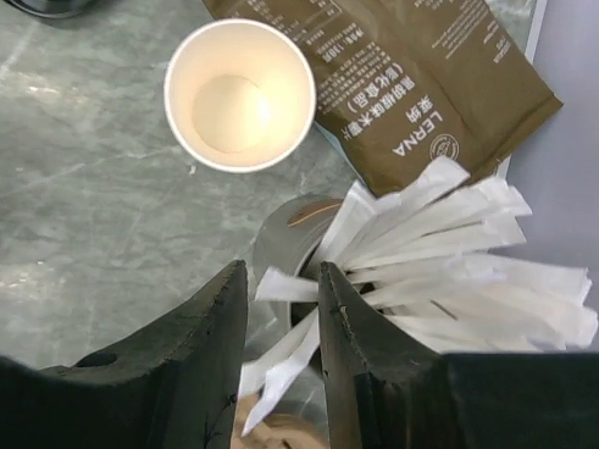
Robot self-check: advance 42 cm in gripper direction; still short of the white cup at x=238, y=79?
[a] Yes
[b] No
b
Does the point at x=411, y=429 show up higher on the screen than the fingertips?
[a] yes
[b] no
b
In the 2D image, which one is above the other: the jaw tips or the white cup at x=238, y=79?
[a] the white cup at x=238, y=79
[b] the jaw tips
a
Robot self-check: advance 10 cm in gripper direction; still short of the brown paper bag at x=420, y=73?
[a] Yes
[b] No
a
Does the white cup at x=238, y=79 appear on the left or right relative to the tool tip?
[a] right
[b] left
b
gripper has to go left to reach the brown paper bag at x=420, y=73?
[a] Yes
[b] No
b
